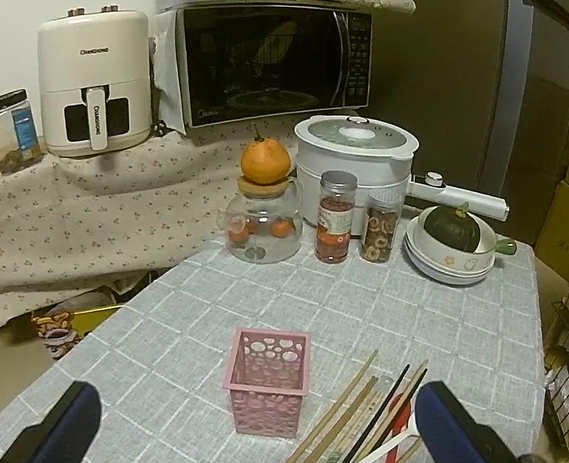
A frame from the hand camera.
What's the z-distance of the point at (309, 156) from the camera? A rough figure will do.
About 660 millimeters
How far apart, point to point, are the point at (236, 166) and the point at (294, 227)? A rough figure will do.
About 272 millimeters
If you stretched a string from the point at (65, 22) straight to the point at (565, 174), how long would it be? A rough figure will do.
About 1434 millimeters
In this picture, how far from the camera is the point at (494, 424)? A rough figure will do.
About 372 millimeters
